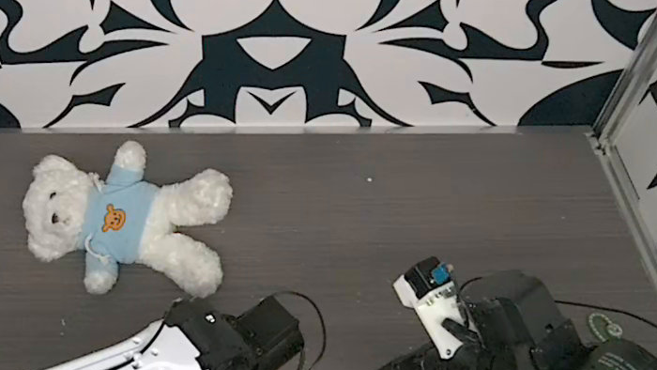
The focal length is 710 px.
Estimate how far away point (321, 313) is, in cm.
68.6
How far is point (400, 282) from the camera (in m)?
0.714
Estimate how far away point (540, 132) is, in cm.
124.8
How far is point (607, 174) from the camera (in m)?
1.222
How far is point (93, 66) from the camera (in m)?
1.167
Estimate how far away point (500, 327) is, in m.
0.593
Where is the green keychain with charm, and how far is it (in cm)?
(602, 328), 99.8 cm
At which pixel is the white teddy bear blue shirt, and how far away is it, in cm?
(111, 220), 101.0 cm
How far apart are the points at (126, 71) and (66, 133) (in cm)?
16.6
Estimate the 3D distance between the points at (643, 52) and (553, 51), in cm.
13.4
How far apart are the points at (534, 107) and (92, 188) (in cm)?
77.3
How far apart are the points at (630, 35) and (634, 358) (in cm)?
77.6
